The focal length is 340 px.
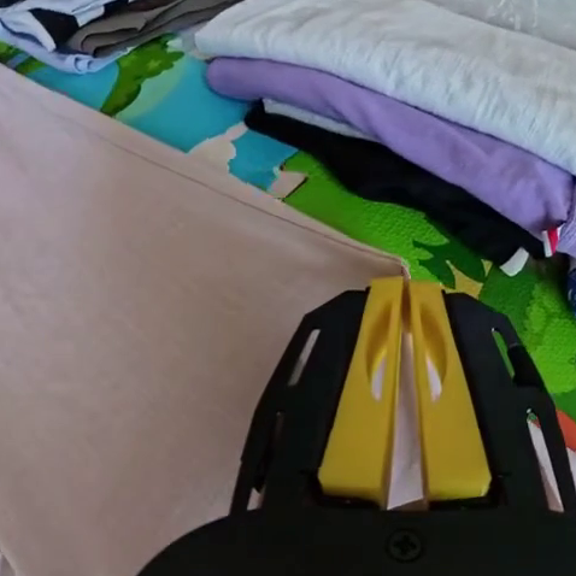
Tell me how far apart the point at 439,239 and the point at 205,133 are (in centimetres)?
29.5

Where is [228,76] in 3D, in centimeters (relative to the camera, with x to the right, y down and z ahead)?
(-8.7, -24.6, 37.1)

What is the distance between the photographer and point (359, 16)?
31.7 cm

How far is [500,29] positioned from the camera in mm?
327

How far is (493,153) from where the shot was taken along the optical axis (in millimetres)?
249

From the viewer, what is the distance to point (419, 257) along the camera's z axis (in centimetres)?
32.2

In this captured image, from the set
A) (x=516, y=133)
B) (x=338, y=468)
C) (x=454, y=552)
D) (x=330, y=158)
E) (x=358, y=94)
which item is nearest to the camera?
(x=454, y=552)

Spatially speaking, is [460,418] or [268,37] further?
[268,37]

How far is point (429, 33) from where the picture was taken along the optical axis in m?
0.289

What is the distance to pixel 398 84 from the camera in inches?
10.56

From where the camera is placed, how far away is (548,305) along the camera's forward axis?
30.5cm

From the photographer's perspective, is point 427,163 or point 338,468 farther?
point 427,163

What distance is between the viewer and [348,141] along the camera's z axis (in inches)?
13.09

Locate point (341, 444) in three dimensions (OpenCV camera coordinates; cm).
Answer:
(1.0, 3.3, 6.7)

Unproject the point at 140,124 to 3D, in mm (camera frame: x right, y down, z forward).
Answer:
(-193, -192, 387)

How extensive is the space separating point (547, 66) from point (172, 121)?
449mm

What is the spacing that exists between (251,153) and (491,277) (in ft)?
0.983

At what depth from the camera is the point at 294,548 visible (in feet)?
0.156

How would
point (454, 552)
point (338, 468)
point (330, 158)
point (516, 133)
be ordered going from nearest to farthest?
point (454, 552) → point (338, 468) → point (516, 133) → point (330, 158)

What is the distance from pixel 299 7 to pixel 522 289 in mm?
437

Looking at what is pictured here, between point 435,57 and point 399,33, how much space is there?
6.4cm

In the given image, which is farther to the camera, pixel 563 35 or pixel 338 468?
pixel 563 35

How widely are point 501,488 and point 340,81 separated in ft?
1.128
